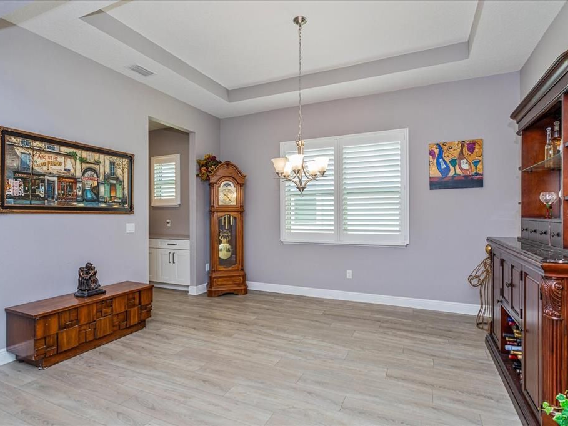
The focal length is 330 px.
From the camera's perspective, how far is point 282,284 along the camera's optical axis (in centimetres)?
548

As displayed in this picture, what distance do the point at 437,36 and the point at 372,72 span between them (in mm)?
826

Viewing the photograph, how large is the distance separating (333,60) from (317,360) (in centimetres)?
351

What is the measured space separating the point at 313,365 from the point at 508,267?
1.76m

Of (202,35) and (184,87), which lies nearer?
(202,35)

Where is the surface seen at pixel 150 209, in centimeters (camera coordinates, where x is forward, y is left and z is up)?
(633, 253, 7)

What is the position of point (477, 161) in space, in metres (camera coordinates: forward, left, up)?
(4.22, -2.45, 0.65)

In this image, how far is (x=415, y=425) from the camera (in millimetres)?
2072

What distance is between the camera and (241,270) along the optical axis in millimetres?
5501

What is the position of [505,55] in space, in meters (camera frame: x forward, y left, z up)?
(3.65, -2.43, 1.72)

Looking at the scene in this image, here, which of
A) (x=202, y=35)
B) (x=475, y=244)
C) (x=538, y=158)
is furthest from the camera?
(x=475, y=244)

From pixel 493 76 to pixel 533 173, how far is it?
1848 millimetres

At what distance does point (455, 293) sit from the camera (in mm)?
4362

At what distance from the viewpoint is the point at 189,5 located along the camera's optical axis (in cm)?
310

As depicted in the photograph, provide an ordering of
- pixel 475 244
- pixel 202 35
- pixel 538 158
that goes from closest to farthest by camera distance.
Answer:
1. pixel 538 158
2. pixel 202 35
3. pixel 475 244

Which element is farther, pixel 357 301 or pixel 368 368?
pixel 357 301

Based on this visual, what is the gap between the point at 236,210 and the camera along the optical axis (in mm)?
5524

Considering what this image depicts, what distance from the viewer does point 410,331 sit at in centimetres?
368

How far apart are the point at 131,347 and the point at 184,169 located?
339cm

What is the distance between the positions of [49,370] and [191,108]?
3915 mm

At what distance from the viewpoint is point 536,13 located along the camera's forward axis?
2875mm

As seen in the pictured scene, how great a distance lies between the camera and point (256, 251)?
5.70 meters

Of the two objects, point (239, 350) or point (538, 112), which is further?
point (239, 350)
